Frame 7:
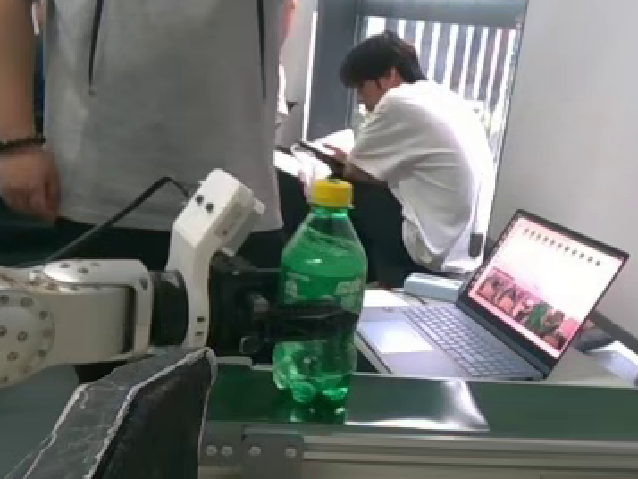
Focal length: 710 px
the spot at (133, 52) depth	100.9 cm
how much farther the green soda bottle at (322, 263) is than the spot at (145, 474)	40.6 cm
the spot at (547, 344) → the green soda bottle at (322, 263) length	73.2 cm
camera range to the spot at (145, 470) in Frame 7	7.4 cm
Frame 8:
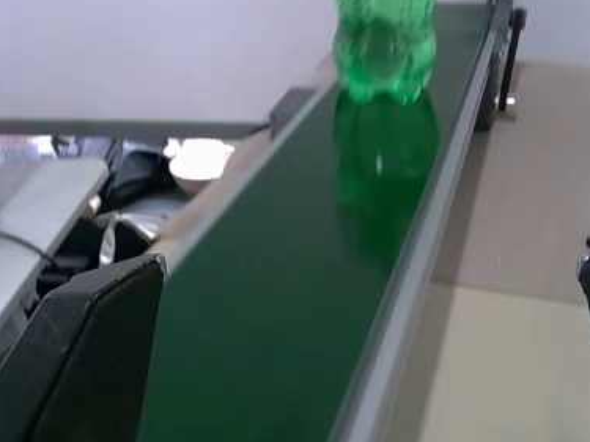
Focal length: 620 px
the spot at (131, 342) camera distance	8.7 cm
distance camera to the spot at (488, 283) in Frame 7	127.8 cm
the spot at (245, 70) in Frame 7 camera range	103.7 cm
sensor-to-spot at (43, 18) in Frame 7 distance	106.4 cm
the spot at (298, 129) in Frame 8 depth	32.9 cm
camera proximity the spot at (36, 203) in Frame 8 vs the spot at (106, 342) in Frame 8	the spot at (106, 342) in Frame 8
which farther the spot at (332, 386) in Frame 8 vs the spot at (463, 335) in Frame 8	the spot at (463, 335) in Frame 8
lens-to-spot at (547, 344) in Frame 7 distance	109.5 cm
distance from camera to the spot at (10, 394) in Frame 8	6.3 cm
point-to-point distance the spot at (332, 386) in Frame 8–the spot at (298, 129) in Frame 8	18.6 cm
